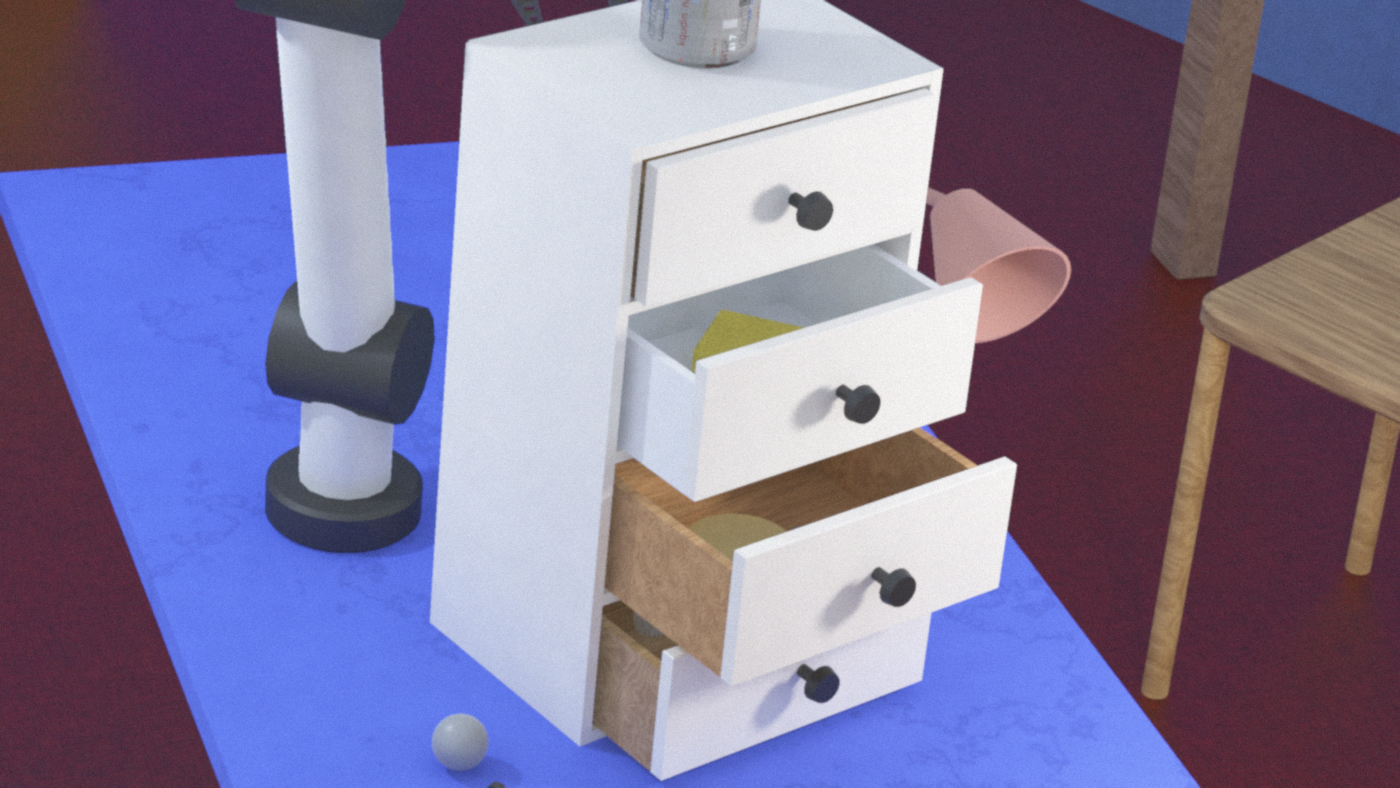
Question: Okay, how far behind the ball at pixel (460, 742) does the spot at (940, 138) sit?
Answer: 245 centimetres

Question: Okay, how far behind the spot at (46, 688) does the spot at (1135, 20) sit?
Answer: 171 centimetres

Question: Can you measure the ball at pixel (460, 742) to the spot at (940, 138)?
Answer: 257 centimetres

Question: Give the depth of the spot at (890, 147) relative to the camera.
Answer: 258 centimetres

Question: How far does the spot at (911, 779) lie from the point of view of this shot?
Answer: 267 centimetres

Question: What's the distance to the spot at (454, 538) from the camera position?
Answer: 273 centimetres

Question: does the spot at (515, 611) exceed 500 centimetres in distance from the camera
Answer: No

